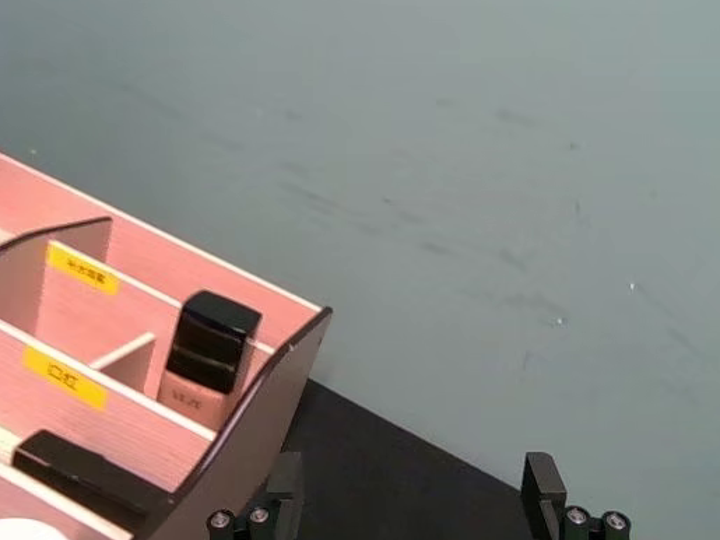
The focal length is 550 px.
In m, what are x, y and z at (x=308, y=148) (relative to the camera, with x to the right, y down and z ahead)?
(-0.045, -0.106, 0.495)

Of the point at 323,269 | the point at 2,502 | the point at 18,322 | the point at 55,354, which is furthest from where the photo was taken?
the point at 323,269

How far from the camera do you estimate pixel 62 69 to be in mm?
565

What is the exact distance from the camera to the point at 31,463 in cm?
26.6

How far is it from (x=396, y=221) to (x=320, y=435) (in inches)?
7.58

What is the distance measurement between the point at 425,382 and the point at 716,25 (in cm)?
35.5

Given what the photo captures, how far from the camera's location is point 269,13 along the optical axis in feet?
1.571

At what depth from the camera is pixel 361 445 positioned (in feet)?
1.505

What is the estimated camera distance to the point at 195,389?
291 millimetres

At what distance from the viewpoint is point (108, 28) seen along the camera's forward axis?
21.11 inches

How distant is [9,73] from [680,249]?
0.657m

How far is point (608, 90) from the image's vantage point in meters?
0.402

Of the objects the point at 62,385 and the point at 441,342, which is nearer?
the point at 62,385

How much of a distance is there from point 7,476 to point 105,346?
126 mm

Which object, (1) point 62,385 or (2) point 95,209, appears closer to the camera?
(1) point 62,385

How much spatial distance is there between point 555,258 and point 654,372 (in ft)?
0.409

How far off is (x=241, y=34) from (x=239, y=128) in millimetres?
79

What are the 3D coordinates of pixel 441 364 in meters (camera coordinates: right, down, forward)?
(0.074, 0.086, 0.496)

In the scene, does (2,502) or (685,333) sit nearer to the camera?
(2,502)

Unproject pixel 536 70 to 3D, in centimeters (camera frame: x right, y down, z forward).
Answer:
(13.4, -15.1, 41.7)

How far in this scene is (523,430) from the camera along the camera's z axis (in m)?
0.483

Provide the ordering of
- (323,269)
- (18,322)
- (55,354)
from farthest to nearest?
1. (323,269)
2. (18,322)
3. (55,354)

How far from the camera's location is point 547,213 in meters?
0.436
